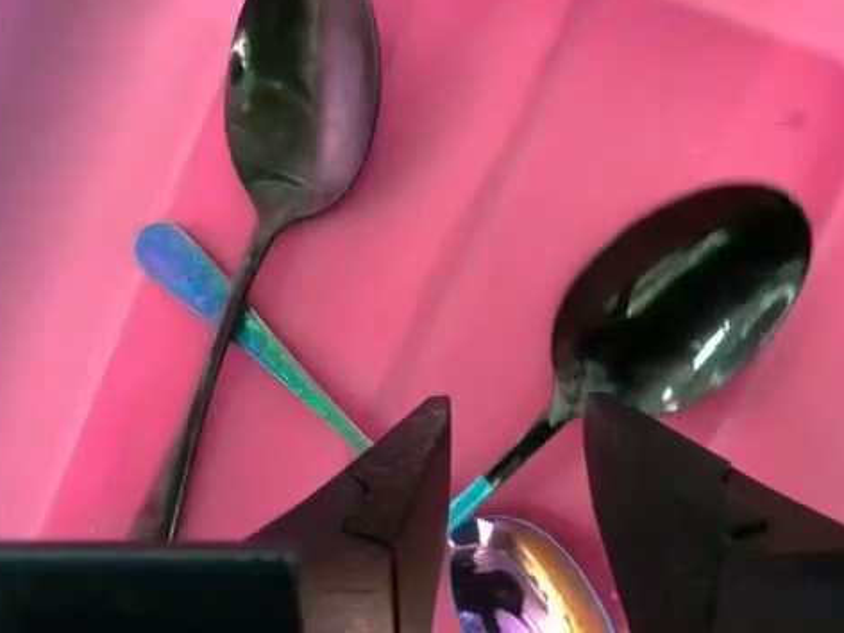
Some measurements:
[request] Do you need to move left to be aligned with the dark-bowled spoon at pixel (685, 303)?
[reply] nope
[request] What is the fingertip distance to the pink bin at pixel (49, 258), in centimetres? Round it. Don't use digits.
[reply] fourteen centimetres
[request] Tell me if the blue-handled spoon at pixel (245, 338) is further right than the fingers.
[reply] nope
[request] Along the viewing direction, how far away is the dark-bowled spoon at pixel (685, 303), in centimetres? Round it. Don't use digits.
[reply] twelve centimetres
